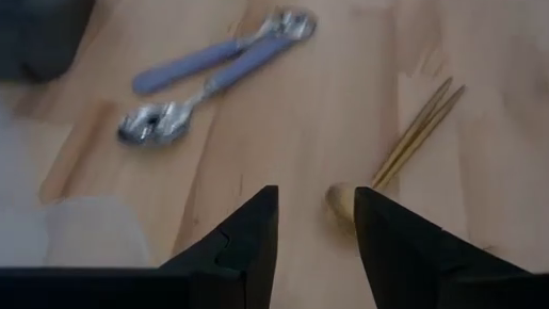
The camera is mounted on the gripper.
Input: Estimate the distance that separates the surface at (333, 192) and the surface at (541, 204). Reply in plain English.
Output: Estimated: 15.8 centimetres.
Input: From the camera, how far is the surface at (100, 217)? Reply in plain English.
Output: Close to 21.7 centimetres.
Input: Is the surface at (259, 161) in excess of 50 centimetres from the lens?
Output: No
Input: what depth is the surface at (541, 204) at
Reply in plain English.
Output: Roughly 23.9 centimetres.
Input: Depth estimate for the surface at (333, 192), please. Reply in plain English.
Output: That's 21.4 centimetres.
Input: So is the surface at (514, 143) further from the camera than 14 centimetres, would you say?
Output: Yes
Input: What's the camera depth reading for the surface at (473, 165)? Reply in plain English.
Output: Depth: 25.1 centimetres.
